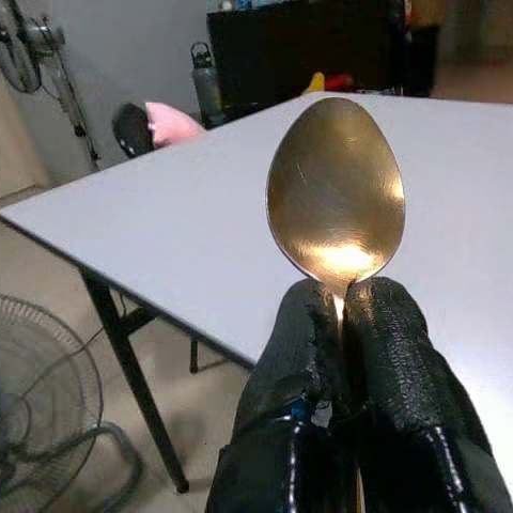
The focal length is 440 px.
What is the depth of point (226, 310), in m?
0.329
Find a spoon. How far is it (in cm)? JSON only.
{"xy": [336, 192], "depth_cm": 12.3}
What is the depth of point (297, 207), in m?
0.121
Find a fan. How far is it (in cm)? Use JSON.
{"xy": [26, 390], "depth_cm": 76.3}
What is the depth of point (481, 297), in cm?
31.1
